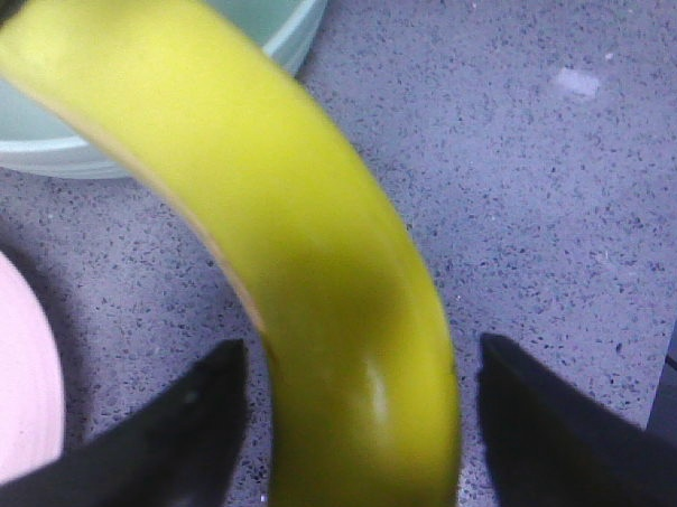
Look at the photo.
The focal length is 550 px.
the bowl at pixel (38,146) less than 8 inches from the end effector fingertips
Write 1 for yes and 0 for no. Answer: 1
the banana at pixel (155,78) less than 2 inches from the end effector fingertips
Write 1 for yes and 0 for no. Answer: 0
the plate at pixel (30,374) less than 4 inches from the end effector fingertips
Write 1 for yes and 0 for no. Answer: 0
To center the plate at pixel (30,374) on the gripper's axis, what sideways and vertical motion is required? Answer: 5.0 inches to the left, 2.0 inches down
